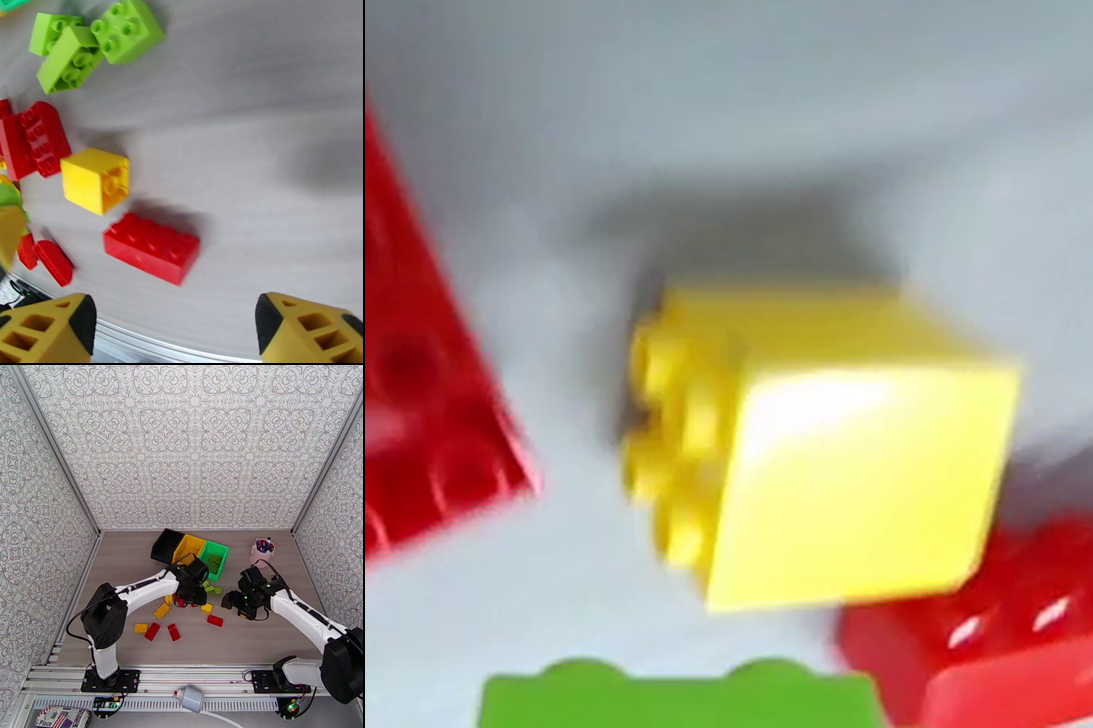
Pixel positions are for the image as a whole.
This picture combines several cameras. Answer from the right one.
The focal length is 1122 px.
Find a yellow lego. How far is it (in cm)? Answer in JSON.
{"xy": [823, 440], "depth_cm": 12.5}
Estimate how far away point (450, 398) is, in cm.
12.4
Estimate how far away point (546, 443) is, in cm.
15.1
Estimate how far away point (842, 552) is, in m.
0.13
